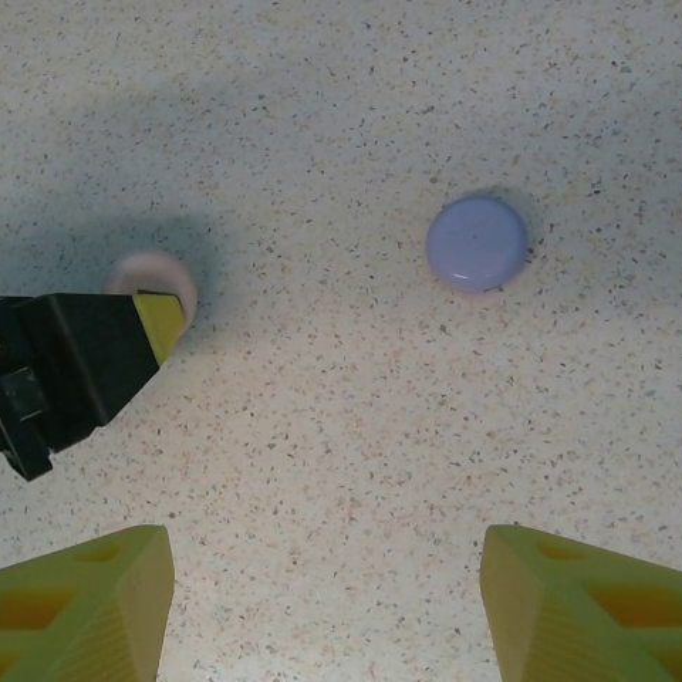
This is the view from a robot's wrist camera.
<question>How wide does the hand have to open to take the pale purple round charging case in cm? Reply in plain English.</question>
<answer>Around 4.9 centimeters across.</answer>
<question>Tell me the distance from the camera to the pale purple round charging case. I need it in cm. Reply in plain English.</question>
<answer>About 27.1 centimeters from the camera.</answer>
